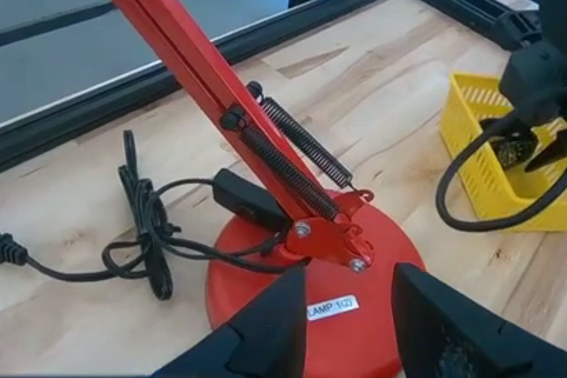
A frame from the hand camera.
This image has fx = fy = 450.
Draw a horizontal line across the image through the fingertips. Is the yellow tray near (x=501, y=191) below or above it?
above

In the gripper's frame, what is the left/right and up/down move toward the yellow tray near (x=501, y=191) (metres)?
0.133 right, then 0.052 down

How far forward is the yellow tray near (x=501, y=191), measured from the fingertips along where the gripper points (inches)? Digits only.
9.0

